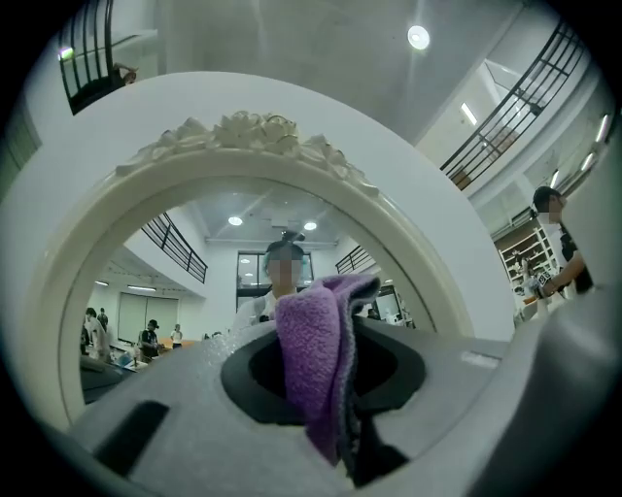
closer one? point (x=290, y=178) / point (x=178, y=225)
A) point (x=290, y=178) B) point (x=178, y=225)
A
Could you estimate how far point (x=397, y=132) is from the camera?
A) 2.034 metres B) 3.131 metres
B
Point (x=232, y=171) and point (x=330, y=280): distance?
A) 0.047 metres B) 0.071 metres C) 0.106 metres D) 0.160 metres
D
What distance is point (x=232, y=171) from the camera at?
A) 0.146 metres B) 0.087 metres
A
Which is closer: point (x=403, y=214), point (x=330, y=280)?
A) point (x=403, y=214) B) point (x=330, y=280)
B
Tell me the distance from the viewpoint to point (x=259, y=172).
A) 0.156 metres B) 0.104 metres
A
